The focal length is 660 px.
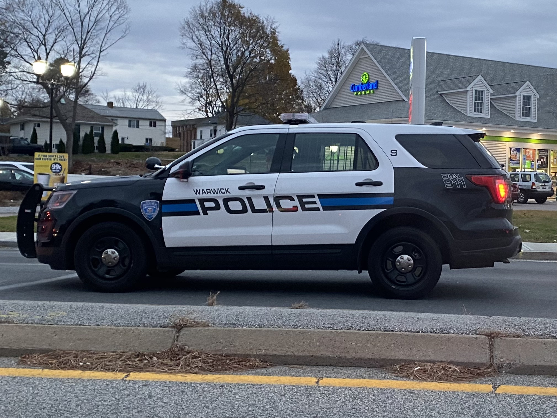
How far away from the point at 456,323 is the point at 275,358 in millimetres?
1489

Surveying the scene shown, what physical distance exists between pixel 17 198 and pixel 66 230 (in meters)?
20.1

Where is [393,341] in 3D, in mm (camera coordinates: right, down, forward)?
(835, 962, 4805)

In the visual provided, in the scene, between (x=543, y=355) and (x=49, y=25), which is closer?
(x=543, y=355)

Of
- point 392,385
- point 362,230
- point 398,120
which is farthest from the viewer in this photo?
point 398,120

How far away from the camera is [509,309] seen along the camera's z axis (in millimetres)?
6953

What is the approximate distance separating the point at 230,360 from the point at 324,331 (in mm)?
733

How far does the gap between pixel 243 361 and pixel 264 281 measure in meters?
4.03

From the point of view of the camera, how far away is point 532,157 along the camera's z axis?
3941 centimetres

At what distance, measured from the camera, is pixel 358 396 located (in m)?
4.17

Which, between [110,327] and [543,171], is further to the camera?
[543,171]

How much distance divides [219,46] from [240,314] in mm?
40384

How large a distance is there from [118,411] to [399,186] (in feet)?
13.5

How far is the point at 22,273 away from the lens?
952 centimetres

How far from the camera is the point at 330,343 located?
4.79 meters

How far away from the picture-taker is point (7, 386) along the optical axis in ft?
14.2

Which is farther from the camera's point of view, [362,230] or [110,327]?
[362,230]

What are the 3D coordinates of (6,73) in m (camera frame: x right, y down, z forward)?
(-18.00, -8.98, 43.66)

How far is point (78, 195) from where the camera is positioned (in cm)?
745

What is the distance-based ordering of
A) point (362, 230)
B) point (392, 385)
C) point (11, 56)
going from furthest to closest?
point (11, 56) → point (362, 230) → point (392, 385)

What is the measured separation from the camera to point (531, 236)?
14.9m

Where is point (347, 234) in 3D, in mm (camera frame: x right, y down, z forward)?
(745, 271, 7074)

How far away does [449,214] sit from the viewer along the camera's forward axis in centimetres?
704
